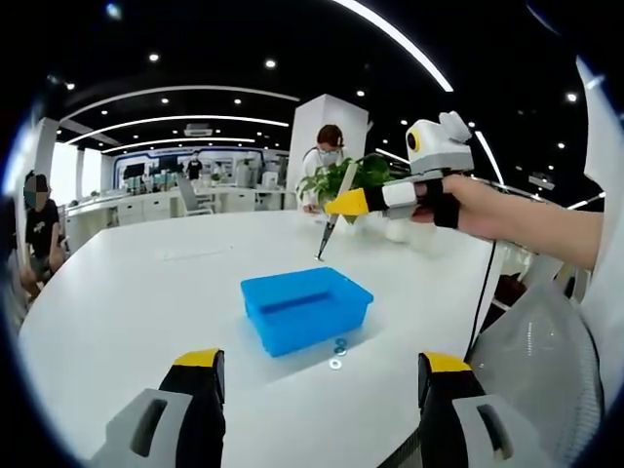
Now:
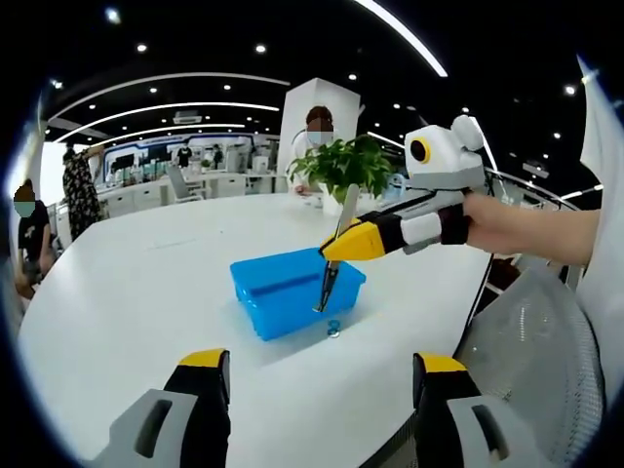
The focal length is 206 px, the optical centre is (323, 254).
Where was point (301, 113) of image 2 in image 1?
[311, 131]
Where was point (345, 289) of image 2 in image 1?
[353, 307]
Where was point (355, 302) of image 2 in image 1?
[362, 321]
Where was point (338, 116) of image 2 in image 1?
[348, 134]
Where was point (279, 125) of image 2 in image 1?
[288, 141]
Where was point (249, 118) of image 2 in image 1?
[259, 133]
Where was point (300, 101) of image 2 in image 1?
[310, 118]
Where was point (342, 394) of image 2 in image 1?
[348, 409]
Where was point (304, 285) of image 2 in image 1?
[313, 303]
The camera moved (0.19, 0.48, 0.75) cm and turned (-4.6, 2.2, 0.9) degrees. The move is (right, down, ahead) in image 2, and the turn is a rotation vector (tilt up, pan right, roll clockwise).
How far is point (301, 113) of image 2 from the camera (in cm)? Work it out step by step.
Same point in image 1: (311, 131)
Lens distortion: too large to triangulate
Depth: about 269.5 cm
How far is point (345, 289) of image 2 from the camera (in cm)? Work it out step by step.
Same point in image 1: (353, 307)
Lens distortion: small
With the camera's turn undone = (353, 307) rotated by (4.6, -2.2, -0.9) degrees = (345, 289)
Parallax in x = 345 - 345 = 0 px, too small to triangulate
Depth: about 28.1 cm
